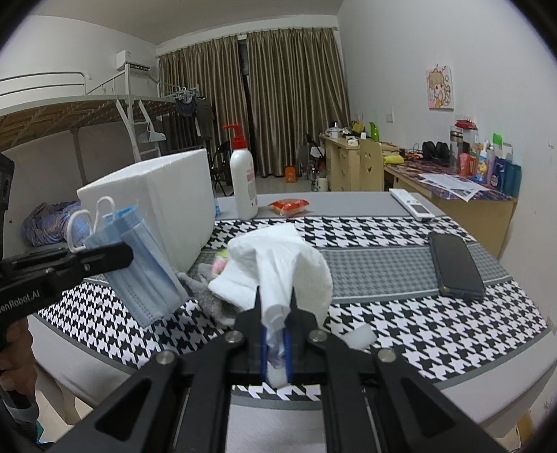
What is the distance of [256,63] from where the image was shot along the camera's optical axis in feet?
10.193

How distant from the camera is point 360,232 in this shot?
38.6 centimetres

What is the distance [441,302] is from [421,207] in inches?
11.09

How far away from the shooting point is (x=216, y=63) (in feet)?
10.134

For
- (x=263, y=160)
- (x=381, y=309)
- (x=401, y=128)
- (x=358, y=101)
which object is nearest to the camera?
(x=381, y=309)

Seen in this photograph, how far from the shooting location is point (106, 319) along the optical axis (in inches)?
8.65

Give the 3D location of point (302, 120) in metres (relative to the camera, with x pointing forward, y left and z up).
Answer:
(3.539, -0.418, 1.811)

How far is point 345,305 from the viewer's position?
0.779 ft

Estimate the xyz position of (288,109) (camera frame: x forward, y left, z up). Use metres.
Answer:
(3.469, -0.169, 1.999)

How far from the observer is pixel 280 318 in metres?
0.078

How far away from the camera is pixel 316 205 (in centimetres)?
52.3

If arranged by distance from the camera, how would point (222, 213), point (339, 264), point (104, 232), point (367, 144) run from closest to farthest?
point (104, 232) < point (339, 264) < point (222, 213) < point (367, 144)

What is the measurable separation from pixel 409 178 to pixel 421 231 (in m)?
0.465

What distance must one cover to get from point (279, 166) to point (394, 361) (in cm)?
395.2

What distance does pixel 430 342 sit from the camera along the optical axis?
168 mm

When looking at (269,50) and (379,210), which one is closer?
(379,210)

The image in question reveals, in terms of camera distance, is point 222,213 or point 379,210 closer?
point 379,210

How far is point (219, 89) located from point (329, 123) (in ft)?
6.598

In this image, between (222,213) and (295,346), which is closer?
(295,346)

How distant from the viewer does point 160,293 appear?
0.153 metres

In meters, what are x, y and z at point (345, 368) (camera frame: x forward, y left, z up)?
(0.061, -0.022, -0.046)

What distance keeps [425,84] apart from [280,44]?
292.2cm

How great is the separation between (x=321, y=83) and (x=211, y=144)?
7.268 ft
